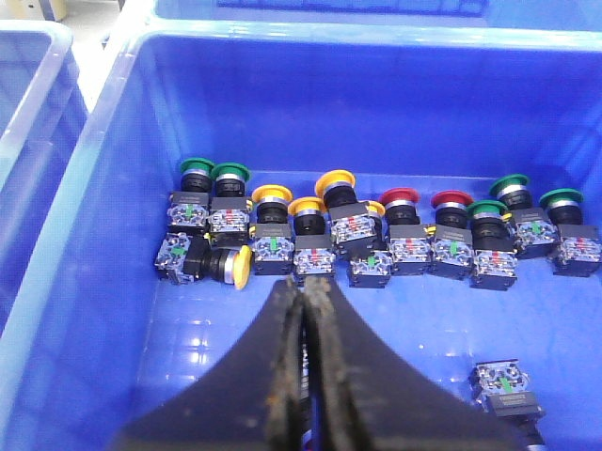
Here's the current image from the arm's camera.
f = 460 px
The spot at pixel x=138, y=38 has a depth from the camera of 35.3 cm.
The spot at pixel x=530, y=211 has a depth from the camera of 43.1 cm.
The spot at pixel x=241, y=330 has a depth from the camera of 38.3 cm.
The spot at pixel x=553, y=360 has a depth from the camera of 37.7 cm.
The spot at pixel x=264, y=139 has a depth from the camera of 44.5 cm.
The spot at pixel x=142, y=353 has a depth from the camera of 36.4 cm.
